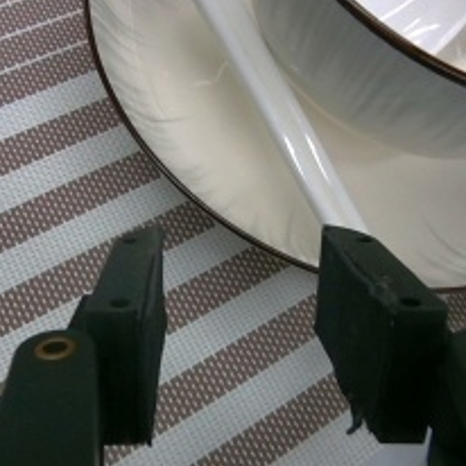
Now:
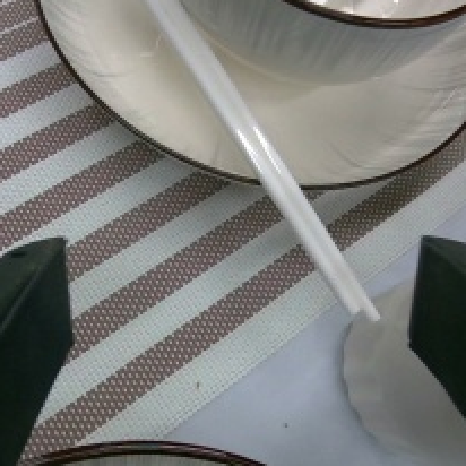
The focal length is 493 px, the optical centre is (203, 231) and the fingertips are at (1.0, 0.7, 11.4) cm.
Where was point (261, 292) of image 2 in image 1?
[328, 402]
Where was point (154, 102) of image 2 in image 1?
[217, 157]
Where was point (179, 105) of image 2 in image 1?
[248, 162]
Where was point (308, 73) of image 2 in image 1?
[404, 140]
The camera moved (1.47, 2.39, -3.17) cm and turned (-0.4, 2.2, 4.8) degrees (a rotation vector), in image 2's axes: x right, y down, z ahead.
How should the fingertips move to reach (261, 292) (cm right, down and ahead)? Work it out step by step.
Same point in image 1: (328, 402)
Lens distortion: small
Corrected for the turn = (328, 402) rotated by (0.4, -2.2, -4.8) degrees = (321, 386)
Shift in y = 386 - 292 = 94 px
Pixels from centre = 386 - 231 = 155 px
Depth = (focal length * move down - pixels from centre * move ahead) / shift = (493 * 2.39 - 155 * (-3.17)) / 94 = (1178.27 - (-491.35)) / 94 = 1669.62 / 94 = 17.8 cm
Right of the camera = (x - centre x) * depth / focal length = (261 - 203) * 17.8 / 493 = 2.1 cm
Down from the camera = (y - centre y) * depth / focal length = (292 - 231) * 17.8 / 493 = 2.2 cm
Offset = (right, down, depth) - fingertips = (2.1, 2.2, 17.8) - (1.0, 0.7, 11.4) = (1.1, 1.5, 6.4) cm
Is that point where the fingertips would close? no
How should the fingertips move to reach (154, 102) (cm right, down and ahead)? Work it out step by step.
Same point in image 1: (217, 157)
Lens distortion: small
Corrected for the turn = (217, 157) rotated by (0.4, -2.2, -4.8) degrees = (192, 153)
Shift in y = 153 - 102 = 51 px
Pixels from centre = 153 - 231 = -78 px
Depth = (focal length * move down - pixels from centre * move ahead) / shift = (493 * 2.39 - (-78) * (-3.17)) / 51 = (1178.27 - 247.26) / 51 = 931.01 / 51 = 18.3 cm
Right of the camera = (x - centre x) * depth / focal length = (154 - 203) * 18.3 / 493 = -1.8 cm
Down from the camera = (y - centre y) * depth / focal length = (102 - 231) * 18.3 / 493 = -4.8 cm
Offset = (right, down, depth) - fingertips = (-1.8, -4.8, 18.3) - (1.0, 0.7, 11.4) = (-2.8, -5.5, 6.9) cm
Is that point where the fingertips would close? no
